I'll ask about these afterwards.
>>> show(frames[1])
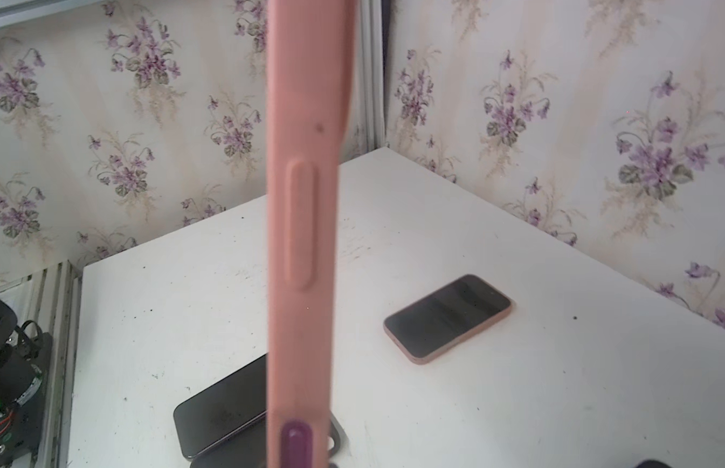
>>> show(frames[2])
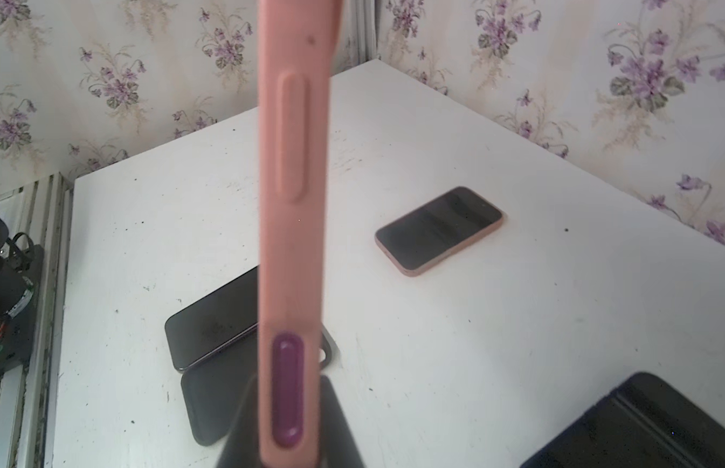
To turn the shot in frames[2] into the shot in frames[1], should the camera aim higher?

yes

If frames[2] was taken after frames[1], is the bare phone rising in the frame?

yes

